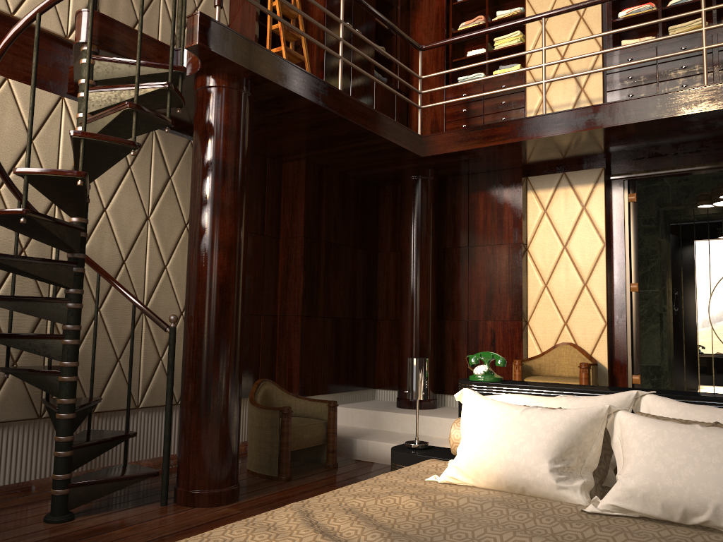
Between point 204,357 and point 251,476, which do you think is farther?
point 251,476

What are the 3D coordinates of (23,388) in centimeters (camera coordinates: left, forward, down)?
(175, 325, 61)

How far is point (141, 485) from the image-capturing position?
3474 mm

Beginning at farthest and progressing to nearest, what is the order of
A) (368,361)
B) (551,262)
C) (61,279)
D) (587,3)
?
1. (368,361)
2. (551,262)
3. (587,3)
4. (61,279)

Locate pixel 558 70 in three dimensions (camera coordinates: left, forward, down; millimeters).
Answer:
(-1567, 4973, -1595)

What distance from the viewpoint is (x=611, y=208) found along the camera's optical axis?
4775 mm

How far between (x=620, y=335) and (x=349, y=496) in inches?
135

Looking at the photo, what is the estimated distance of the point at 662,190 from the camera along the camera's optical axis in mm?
5945

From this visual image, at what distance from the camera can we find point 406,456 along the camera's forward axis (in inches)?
104

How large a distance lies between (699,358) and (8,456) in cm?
570

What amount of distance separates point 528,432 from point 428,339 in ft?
10.1

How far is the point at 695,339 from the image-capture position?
5.95 meters

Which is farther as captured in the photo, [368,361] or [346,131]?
[368,361]

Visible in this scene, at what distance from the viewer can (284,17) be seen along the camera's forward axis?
4.95 metres

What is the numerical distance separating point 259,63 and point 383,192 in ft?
8.33

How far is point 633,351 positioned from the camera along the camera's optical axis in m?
4.63

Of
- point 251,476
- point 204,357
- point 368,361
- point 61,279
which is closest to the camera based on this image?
point 61,279

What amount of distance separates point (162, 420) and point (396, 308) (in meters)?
2.27

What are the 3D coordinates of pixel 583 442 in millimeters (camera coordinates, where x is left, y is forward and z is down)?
(-663, 1870, 513)

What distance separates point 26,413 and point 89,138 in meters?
1.58

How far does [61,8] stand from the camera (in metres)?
3.51

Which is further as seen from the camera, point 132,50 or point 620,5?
point 620,5

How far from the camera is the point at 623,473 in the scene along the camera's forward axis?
67.6 inches
